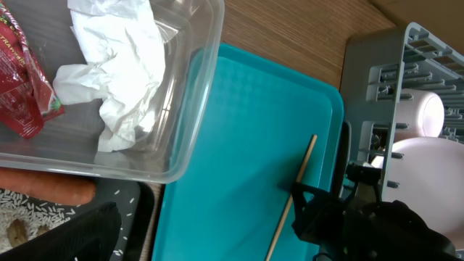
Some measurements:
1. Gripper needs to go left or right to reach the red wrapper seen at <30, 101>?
Left.
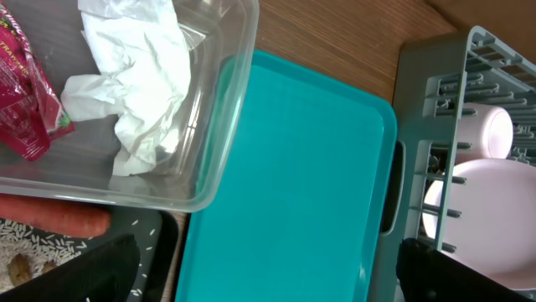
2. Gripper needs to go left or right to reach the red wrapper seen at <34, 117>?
Left.
